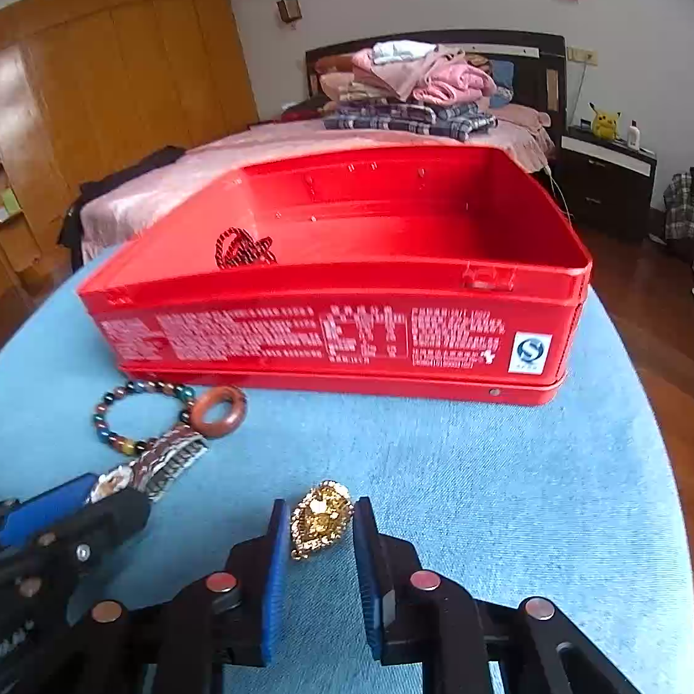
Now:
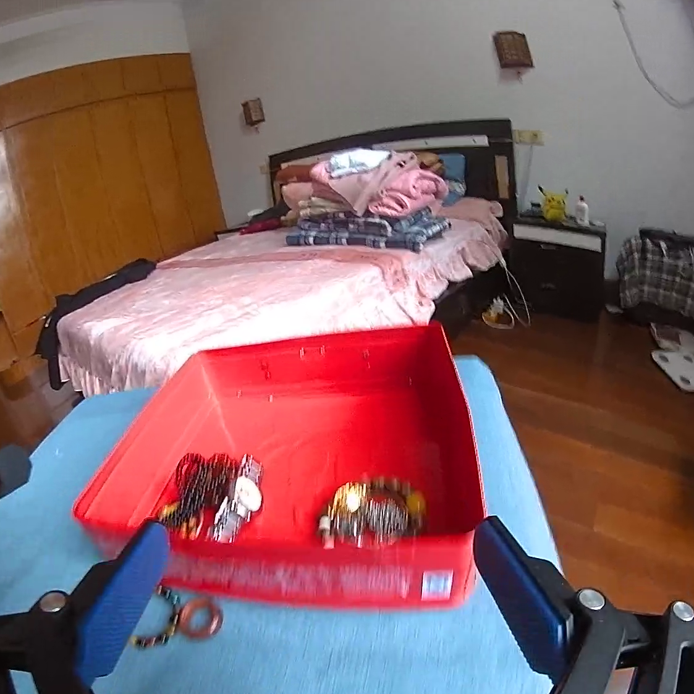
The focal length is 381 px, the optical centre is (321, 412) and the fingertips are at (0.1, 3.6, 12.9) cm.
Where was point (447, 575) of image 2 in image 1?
[544, 342]
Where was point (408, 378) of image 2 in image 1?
[465, 204]
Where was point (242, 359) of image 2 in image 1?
[284, 175]
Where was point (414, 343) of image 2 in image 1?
[475, 165]
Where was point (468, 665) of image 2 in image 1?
[564, 476]
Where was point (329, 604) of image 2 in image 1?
[387, 387]
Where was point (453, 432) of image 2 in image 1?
[521, 243]
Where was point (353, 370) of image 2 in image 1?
[406, 192]
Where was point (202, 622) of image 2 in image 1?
[221, 415]
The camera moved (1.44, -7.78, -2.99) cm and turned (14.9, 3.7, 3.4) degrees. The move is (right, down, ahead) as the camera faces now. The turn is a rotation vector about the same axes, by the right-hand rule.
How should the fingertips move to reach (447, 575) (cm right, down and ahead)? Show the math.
In image 1: (544, 342)
Lens distortion: too large to triangulate
Estimated depth ≈ 15.9 cm
Right of the camera ≈ 5.9 cm
Down from the camera ≈ 7.6 cm
Offset = (right, down, depth) - fingertips = (5.9, 7.6, 15.9) - (0.1, 3.6, 12.9) = (5.8, 4.0, 3.0) cm
Between the fingers? no
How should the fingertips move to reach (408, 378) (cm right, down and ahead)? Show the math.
In image 1: (465, 204)
Lens distortion: too large to triangulate
Estimated depth ≈ 35.4 cm
Right of the camera ≈ 8.3 cm
Down from the camera ≈ -3.3 cm
Offset = (right, down, depth) - fingertips = (8.3, -3.3, 35.4) - (0.1, 3.6, 12.9) = (8.2, -6.9, 22.5) cm
Between the fingers? no
